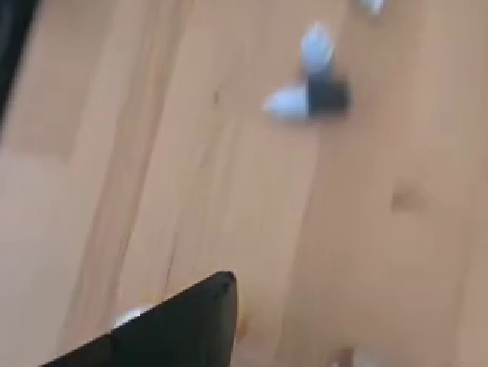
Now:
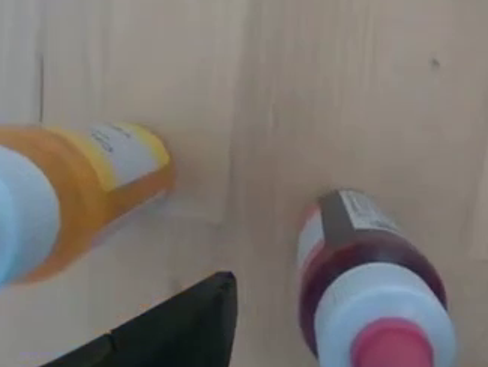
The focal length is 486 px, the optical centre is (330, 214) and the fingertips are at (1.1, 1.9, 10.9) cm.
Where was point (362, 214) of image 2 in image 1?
[363, 360]
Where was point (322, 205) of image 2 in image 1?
[341, 355]
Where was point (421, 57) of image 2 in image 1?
[413, 257]
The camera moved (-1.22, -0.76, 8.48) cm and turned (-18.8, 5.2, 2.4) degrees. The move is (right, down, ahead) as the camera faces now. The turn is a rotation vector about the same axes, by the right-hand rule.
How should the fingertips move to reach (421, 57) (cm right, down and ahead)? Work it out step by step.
In image 1: (413, 257)
Lens distortion: small
Without the rotation = (413, 257) rotated by (18.8, -5.2, -2.4) degrees = (368, 93)
Shift in x = 368 − 421 = -53 px
Pixels from centre = 368 − 330 = 38 px
Depth = (focal length × move right − pixels from centre × move ahead) / shift = (486 × (-1.22) − 38 × 8.48) / (-53) = (-592.92 − 322.24) / (-53) = -915.16 / (-53) = 17.3 cm
Right of the camera = (x − centre x) × depth / focal length = (421 − 330) × 17.3 / 486 = 3.2 cm
Down from the camera = (y − centre y) × depth / focal length = (57 − 214) × 17.3 / 486 = -5.6 cm
Offset = (right, down, depth) − fingertips = (3.2, -5.6, 17.3) − (1.1, 1.9, 10.9) = (2.1, -7.5, 6.4) cm
Would the fingertips close on that exact spot? no
